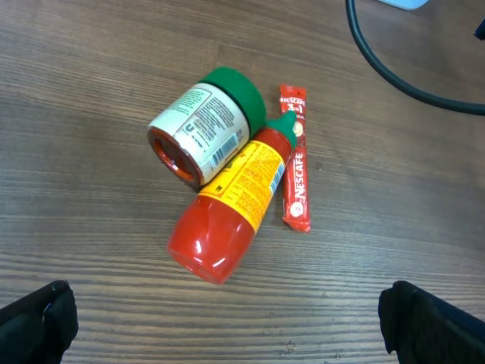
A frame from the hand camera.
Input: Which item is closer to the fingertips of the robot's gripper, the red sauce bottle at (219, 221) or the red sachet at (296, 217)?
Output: the red sauce bottle
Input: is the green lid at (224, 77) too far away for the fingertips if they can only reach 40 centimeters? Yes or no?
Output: no
